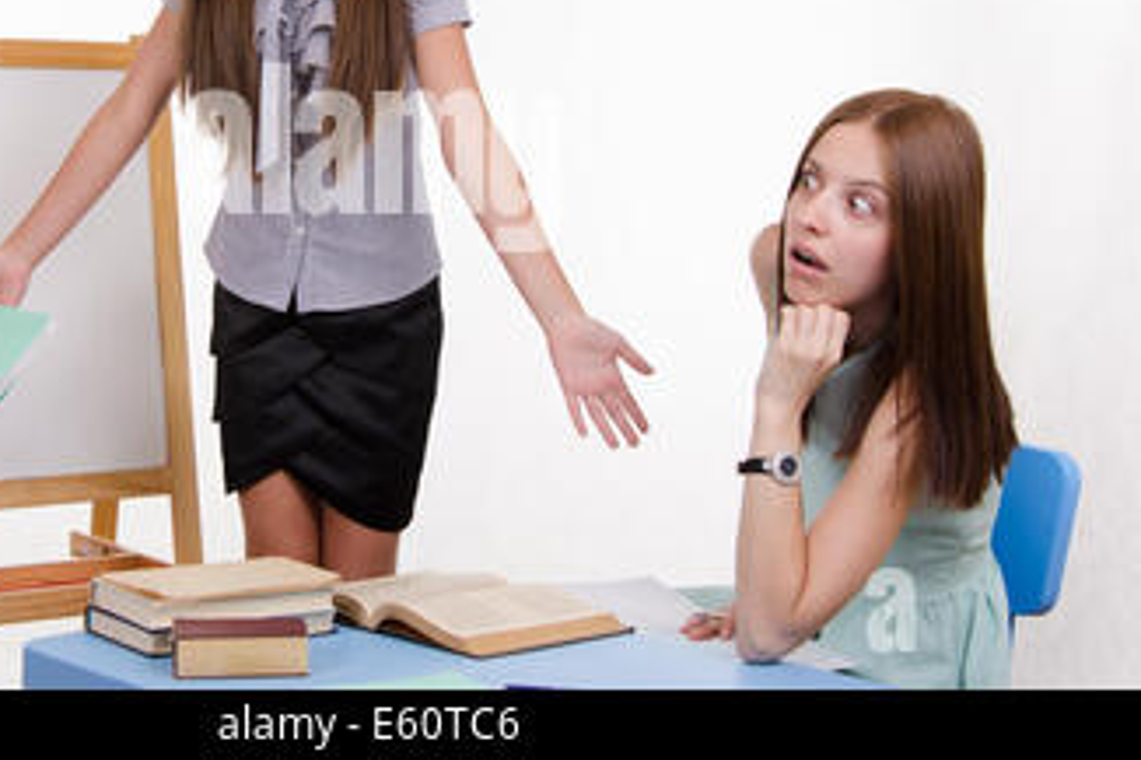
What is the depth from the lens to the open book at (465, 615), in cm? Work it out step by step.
Edges: (339, 615), (633, 626)
Actual span across the view ≈ 26.0 cm
Apparent span = √((633 − 339)² + (626 − 615)²) = 294 px
Focal length ≈ 1840 px
Distance = focal length × actual span / apparent span = 1840 × 26.0 / 294 = 162.7 cm
